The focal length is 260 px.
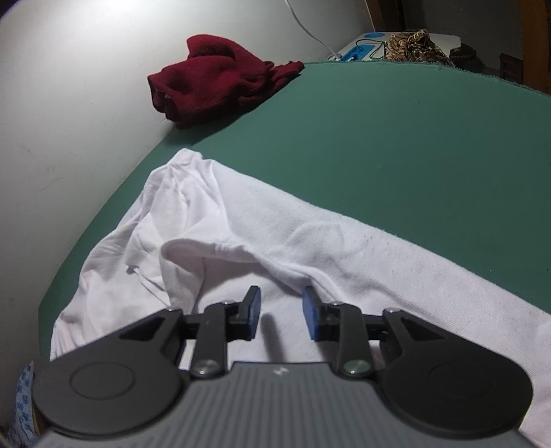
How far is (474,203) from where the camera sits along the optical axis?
0.537 ft

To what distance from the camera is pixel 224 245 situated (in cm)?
19.7

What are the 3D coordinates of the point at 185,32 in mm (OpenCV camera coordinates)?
(-233, -466, 430)

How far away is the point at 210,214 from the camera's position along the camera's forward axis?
24.3 cm

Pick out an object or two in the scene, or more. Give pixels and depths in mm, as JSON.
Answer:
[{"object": "green table", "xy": [396, 138], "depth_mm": 237}, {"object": "white shirt", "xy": [276, 241], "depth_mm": 195}]

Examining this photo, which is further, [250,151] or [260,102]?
[260,102]

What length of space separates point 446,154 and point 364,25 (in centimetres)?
120.3

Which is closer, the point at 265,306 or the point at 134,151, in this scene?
the point at 265,306

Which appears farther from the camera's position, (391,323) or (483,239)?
(483,239)

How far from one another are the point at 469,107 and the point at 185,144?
0.46 metres

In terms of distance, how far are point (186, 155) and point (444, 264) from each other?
0.32 metres

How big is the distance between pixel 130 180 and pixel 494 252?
1.902ft

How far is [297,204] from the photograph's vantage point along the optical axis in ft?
0.69

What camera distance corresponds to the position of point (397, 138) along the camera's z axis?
0.777 ft

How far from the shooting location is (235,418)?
44 mm

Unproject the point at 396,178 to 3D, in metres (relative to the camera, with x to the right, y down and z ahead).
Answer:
(0.097, -0.048, 0.208)

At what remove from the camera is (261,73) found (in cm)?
37.8

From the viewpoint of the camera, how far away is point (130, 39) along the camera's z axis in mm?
349
